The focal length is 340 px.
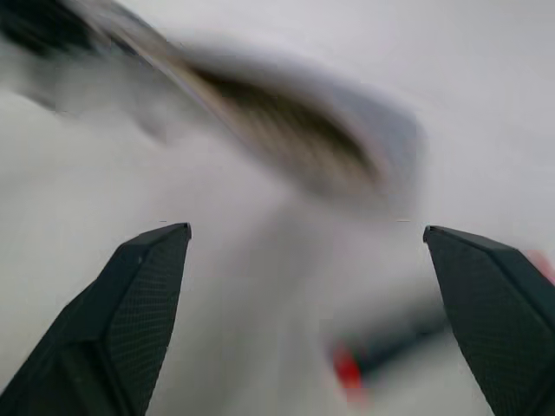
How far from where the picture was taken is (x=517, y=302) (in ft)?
0.209

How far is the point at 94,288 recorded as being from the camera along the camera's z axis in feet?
0.208

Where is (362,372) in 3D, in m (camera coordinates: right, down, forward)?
(0.039, 0.073, 0.150)

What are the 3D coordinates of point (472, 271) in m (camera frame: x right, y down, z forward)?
(0.046, 0.015, 0.078)

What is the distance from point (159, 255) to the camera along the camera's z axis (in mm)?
79

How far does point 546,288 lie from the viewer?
63 mm

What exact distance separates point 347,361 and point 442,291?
76 mm

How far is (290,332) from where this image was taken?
0.155 meters

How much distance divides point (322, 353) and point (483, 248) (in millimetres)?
100

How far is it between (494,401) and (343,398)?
0.279 feet

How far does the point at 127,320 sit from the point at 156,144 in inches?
7.37

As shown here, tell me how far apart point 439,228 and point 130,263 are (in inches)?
3.18

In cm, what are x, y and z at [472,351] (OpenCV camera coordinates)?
(4.6, 3.3, 7.8)

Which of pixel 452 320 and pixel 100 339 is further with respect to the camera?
pixel 452 320

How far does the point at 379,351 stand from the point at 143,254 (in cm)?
12.5

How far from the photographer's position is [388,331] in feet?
0.521

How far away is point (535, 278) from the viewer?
66mm

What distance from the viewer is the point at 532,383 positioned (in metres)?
0.061

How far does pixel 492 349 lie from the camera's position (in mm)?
71
